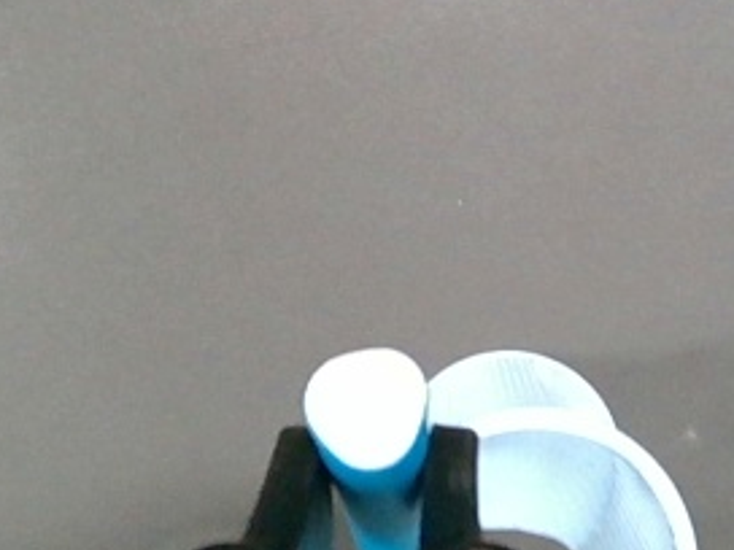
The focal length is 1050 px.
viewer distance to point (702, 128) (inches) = 14.4
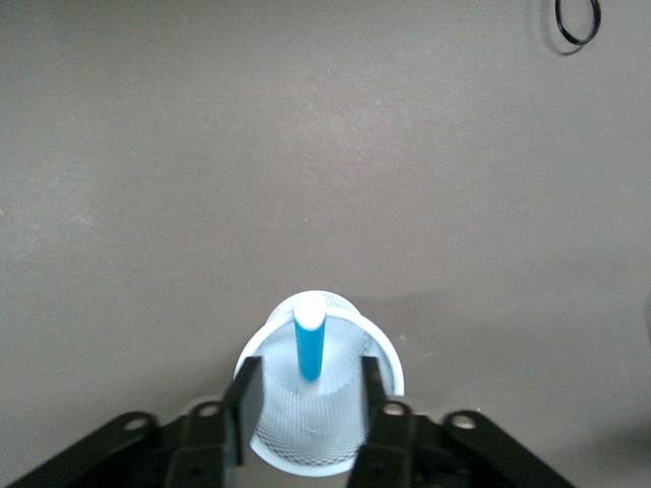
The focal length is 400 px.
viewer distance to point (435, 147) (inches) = 12.2
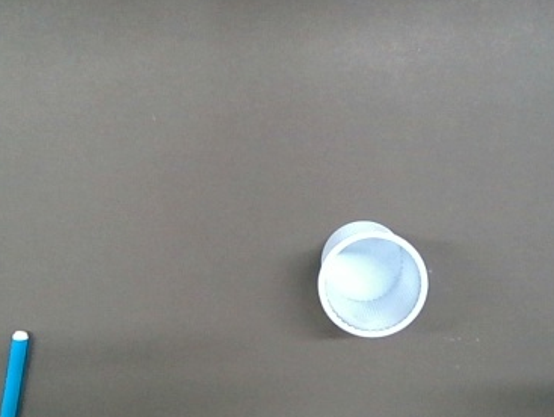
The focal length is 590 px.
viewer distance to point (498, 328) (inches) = 23.0
